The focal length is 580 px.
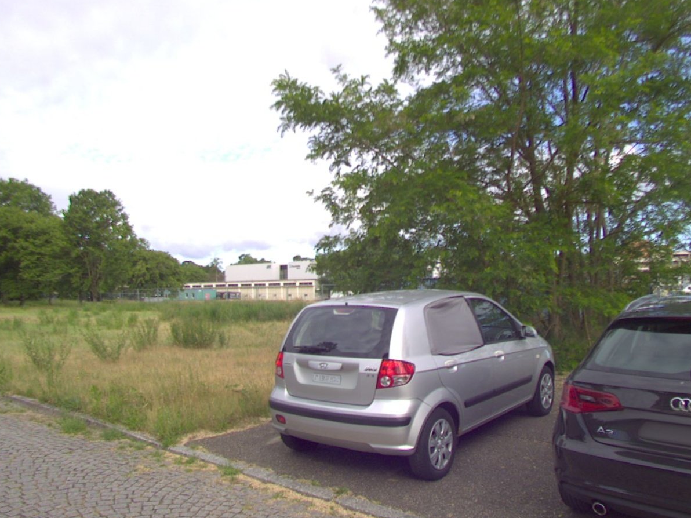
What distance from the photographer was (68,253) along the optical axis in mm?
56512

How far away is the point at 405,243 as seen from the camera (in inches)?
421

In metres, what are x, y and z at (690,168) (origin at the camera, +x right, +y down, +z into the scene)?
(5.20, -1.32, 8.86)

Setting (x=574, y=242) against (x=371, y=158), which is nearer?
(x=574, y=242)

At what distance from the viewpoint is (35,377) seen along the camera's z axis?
9.71 metres

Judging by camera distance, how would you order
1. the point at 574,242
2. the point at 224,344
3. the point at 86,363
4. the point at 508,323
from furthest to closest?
the point at 224,344, the point at 86,363, the point at 574,242, the point at 508,323

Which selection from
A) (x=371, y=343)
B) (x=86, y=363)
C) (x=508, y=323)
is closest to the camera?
(x=371, y=343)

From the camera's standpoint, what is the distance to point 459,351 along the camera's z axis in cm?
490

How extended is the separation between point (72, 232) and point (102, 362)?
149 feet

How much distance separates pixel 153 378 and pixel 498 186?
8.10m

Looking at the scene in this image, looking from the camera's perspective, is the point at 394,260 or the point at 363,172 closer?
the point at 363,172

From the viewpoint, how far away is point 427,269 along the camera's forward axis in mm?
8263

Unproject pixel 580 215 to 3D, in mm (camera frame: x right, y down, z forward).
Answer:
(5678, -1002, 14112)

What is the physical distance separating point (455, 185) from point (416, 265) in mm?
1631

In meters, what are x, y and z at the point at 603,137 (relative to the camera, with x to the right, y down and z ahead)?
(3.69, -1.70, 8.44)

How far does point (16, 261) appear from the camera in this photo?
201 ft

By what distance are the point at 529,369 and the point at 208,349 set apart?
924 centimetres

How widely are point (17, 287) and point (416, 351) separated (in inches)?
2731

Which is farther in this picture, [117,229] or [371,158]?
[117,229]

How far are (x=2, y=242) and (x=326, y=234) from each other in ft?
210

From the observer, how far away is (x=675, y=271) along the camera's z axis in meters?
15.0

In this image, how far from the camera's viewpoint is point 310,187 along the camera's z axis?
40.6 ft

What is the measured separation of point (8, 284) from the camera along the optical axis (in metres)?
63.5
